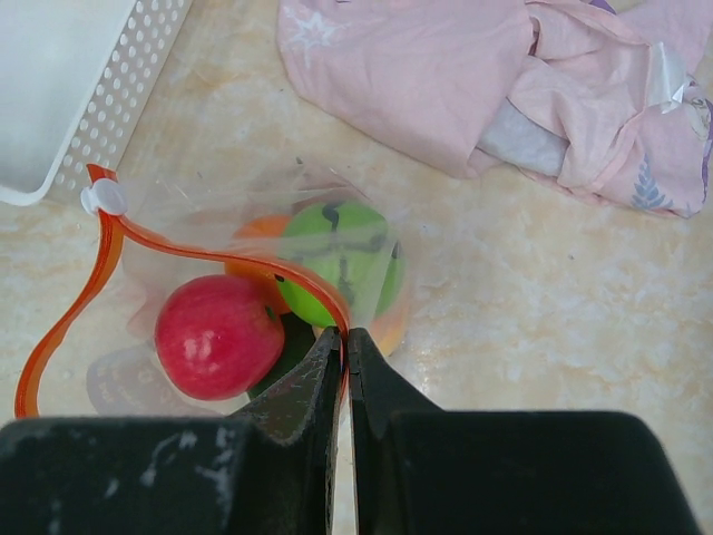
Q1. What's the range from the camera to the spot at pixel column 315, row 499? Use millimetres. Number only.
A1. 62

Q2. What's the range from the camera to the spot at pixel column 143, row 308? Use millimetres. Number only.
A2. 379

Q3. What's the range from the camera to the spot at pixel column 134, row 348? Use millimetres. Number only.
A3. 374

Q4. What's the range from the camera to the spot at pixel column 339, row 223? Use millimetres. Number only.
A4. 261

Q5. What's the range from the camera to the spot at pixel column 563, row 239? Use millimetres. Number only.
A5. 406

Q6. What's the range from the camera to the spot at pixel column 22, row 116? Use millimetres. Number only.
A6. 391

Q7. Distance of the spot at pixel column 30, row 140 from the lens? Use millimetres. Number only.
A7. 388

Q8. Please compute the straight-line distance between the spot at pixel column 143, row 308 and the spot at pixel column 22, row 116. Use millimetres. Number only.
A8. 208

